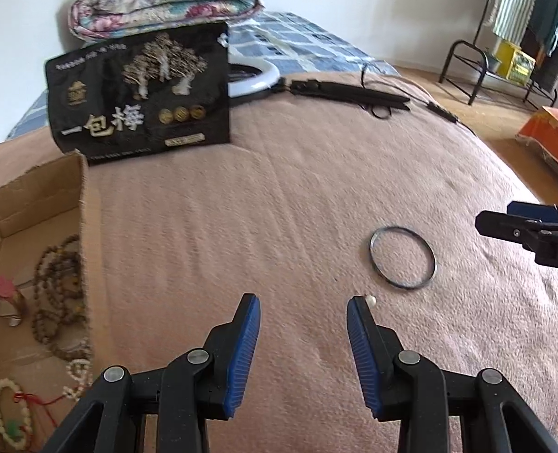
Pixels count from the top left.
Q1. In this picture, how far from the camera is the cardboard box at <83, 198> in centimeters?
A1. 18.6 centimetres.

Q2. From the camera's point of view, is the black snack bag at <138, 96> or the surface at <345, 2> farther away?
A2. The surface at <345, 2>.

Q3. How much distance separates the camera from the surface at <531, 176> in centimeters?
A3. 98.3 centimetres.

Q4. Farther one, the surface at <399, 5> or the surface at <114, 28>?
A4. The surface at <399, 5>.

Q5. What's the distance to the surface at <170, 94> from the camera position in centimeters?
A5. 28.5 centimetres.

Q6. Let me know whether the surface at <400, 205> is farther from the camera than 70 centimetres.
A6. Nope.

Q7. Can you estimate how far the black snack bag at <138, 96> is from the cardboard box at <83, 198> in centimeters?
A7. 15.6 centimetres.

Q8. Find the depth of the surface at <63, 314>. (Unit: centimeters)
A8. 17.8 centimetres.

